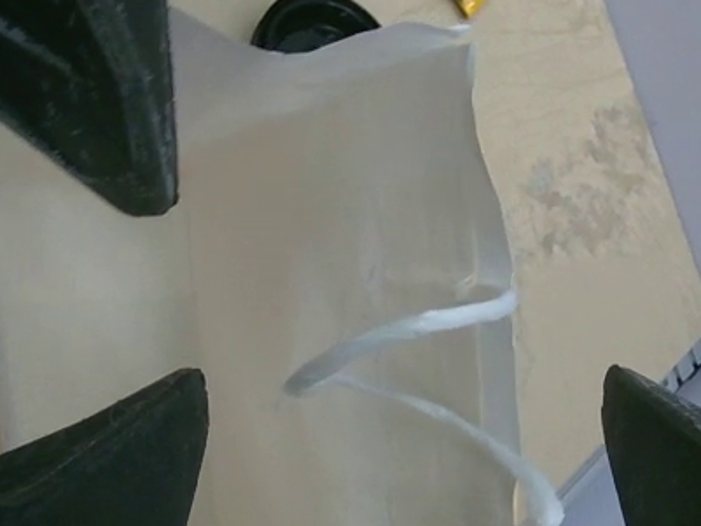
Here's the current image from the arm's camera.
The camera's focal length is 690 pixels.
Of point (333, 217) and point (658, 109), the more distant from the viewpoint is point (658, 109).
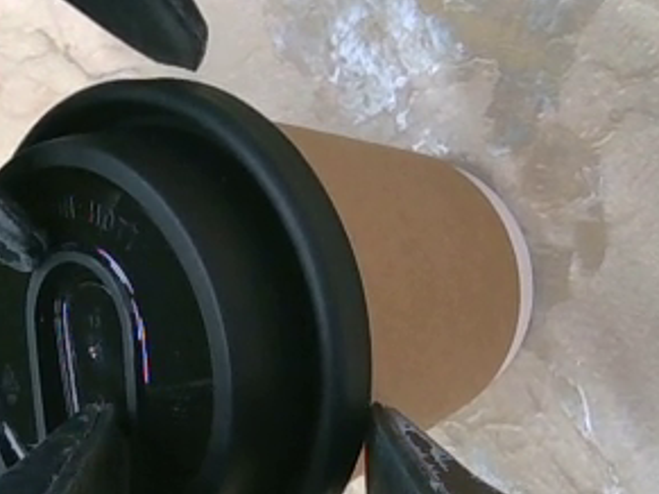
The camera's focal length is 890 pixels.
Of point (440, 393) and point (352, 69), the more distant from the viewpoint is point (352, 69).
